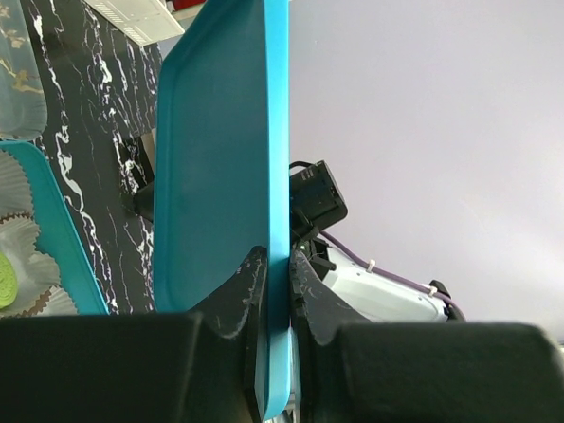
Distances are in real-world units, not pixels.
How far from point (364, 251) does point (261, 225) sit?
2.337ft

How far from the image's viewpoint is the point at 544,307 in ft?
2.66

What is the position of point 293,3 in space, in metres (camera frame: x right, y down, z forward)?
(0.025, -0.449, 0.792)

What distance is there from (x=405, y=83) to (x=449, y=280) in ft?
1.44

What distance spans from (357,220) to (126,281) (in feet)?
1.68

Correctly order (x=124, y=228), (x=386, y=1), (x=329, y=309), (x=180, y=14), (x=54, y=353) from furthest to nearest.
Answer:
(x=386, y=1) > (x=180, y=14) > (x=124, y=228) > (x=329, y=309) > (x=54, y=353)

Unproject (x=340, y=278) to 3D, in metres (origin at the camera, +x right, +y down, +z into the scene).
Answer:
(0.072, 0.082, 0.454)

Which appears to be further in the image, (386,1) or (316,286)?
(386,1)

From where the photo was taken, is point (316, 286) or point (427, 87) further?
point (427, 87)

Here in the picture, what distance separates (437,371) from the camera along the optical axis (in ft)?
0.10

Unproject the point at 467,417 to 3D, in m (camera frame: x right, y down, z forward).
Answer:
(0.015, 0.017, 0.029)

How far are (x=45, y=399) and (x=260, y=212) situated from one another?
116 mm

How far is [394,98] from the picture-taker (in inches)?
30.94

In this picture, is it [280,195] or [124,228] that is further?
[124,228]

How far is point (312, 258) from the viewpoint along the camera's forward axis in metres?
0.45

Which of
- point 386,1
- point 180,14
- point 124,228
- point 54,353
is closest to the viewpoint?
point 54,353

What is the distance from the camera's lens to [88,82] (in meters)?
0.48

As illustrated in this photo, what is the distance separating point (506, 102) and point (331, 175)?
583 millimetres

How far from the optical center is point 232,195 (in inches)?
6.81

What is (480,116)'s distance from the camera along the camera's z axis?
77.3 centimetres

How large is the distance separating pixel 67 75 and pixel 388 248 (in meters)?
0.67

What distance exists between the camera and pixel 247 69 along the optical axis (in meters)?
0.16

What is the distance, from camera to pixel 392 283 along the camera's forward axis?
0.48m
